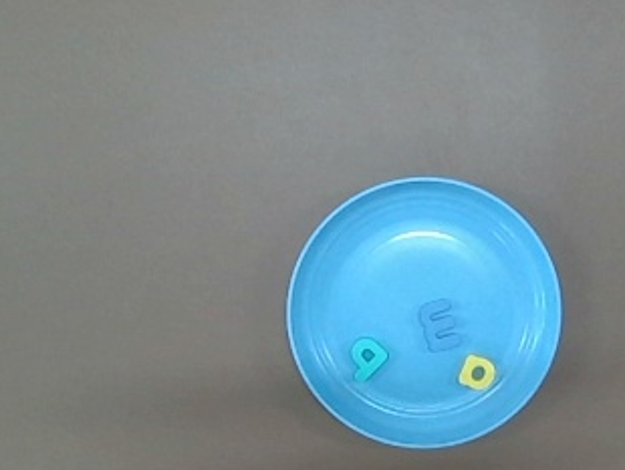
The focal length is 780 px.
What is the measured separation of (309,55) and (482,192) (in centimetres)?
15.8

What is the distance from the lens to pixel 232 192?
0.59 metres

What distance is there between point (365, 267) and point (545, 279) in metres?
0.13

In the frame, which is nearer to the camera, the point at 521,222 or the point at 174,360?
the point at 521,222

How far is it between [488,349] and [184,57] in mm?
305

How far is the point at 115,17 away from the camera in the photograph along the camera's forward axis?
59.0 centimetres

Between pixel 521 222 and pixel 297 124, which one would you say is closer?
pixel 521 222

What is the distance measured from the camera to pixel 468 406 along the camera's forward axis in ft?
1.84

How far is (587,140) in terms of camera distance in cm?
56.2

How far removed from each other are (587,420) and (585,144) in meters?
0.21

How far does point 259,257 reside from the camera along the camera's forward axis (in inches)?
23.08

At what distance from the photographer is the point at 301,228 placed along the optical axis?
1.912 ft

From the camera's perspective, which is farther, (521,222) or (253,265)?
(253,265)

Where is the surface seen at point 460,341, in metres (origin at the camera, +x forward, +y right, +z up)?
(0.569, 0.110, -0.079)

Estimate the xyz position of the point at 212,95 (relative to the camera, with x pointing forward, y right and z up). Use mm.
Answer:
(586, -70, 98)

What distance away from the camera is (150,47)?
1.931 ft

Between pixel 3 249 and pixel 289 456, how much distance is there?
262 millimetres

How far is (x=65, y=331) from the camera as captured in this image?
60.1 centimetres

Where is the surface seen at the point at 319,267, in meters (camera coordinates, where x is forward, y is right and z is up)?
(0.570, 0.006, -0.024)

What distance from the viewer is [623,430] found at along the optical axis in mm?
565

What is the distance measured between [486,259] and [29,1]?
0.37 meters
